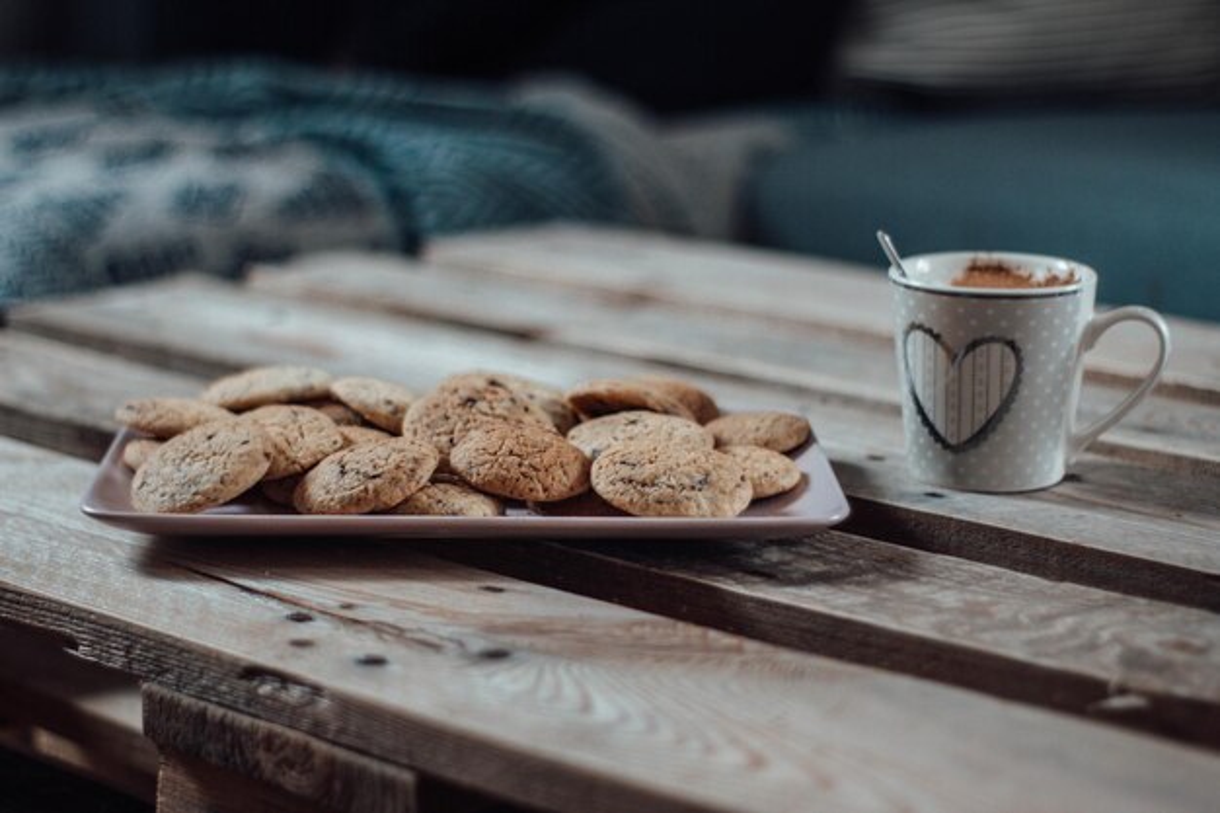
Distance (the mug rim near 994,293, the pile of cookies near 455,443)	23 cm
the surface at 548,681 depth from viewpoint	83 cm
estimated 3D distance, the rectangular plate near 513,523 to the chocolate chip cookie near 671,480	7 cm
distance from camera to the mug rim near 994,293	97 cm
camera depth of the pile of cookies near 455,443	97 cm
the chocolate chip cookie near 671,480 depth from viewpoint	92 cm
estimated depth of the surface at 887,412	115 cm
